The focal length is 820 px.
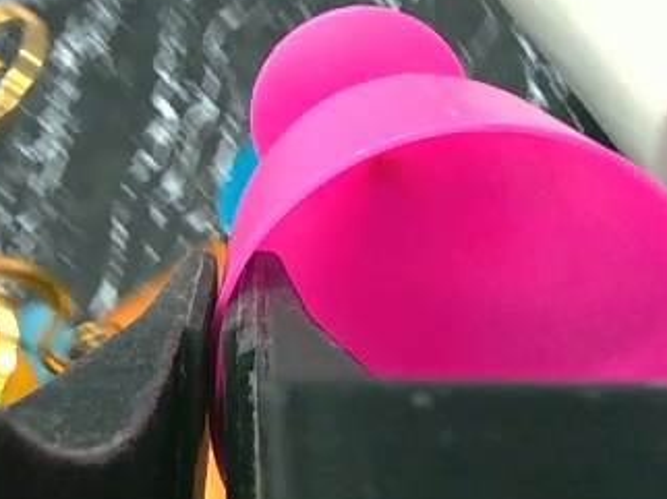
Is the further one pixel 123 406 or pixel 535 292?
pixel 535 292

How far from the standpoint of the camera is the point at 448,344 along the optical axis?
7.57 inches

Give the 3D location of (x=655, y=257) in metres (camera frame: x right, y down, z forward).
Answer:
(0.060, 0.001, 0.157)

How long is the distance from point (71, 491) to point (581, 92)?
434 millimetres

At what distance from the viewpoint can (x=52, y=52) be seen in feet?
2.712

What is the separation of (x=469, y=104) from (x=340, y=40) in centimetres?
13.2

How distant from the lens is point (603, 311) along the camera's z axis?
6.80 inches

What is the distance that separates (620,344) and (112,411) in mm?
122

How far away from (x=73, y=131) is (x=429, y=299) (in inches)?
25.33

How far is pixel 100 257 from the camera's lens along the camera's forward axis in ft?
2.251

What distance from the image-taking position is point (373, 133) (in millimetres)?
133

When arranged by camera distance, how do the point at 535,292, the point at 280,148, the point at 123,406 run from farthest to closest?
the point at 535,292 > the point at 280,148 > the point at 123,406

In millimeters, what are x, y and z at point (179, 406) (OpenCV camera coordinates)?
(-16, 16, 86)

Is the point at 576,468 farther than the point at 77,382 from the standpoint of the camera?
No

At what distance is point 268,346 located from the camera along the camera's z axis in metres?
0.094

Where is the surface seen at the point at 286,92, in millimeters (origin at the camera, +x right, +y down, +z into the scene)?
(-15, -52, 264)

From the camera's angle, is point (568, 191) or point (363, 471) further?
point (568, 191)

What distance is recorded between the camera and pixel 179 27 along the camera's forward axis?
0.766 metres

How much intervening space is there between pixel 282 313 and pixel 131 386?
29mm

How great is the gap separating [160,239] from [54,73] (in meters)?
0.267

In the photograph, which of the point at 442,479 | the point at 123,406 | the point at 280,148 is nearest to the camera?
the point at 442,479

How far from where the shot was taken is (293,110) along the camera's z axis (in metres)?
0.263

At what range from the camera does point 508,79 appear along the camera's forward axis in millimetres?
603
